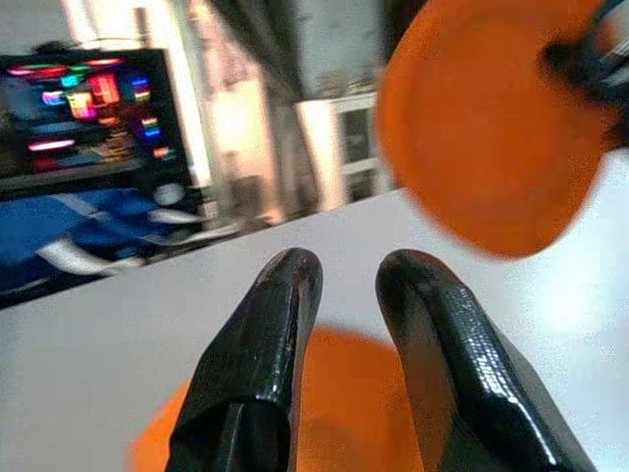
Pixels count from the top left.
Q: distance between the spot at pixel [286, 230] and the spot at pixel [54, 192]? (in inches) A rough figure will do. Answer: approx 21 in
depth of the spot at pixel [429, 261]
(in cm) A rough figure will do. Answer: It's roughly 9 cm from the lens.
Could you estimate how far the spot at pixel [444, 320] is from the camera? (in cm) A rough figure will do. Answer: 7 cm, roughly.
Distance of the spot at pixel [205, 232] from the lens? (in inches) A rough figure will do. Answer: Depth: 33 in.
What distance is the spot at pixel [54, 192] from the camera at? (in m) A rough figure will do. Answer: Close to 0.89 m.
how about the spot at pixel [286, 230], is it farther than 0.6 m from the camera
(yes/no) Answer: Yes
